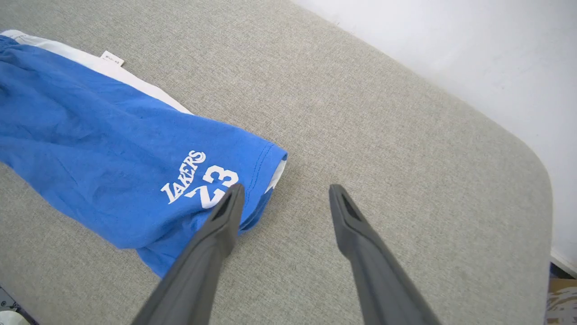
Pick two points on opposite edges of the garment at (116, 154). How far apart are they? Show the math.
True size ≈ 12.7 cm
Opposite edges: (82, 224), (146, 93)
Size in the image = √((146 - 82)² + (224 - 93)²) = 146 px
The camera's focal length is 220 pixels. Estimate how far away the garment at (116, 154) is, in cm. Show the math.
Depth = focal length × true size / size in the image = 220 × 12.7 / 146 = 19.1 cm
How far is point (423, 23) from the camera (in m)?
0.373
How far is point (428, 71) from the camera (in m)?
0.432
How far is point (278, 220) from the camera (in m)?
0.209
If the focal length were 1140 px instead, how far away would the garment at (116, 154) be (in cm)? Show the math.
Depth = focal length × true size / size in the image = 1140 × 12.7 / 146 = 99.2 cm
